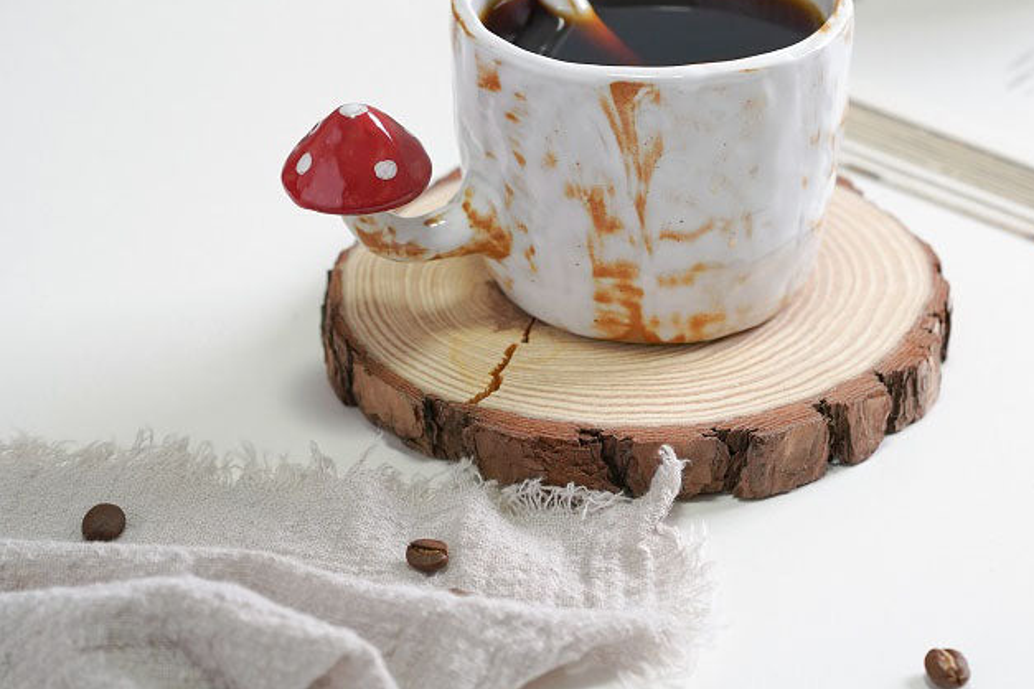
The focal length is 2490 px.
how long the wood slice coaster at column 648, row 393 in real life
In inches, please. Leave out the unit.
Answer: 5.5
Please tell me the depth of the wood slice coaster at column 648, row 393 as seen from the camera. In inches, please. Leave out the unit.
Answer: 22.1
